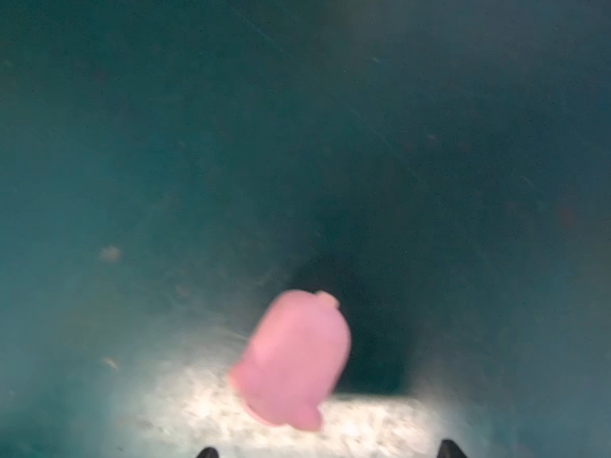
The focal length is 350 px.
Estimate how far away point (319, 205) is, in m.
0.128
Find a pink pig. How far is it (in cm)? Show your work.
Location: (311, 365)
Endpoints: (265, 424), (314, 294)
Size in pixels = sqrt((314 - 265)^2 + (424 - 294)^2) = 139 px
True size ≈ 4.4 cm
Depth = focal length * true size / size in pixels = 350 * 4.4 / 139 = 11.1 cm
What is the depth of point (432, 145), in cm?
12.4
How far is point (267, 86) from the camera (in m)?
0.125
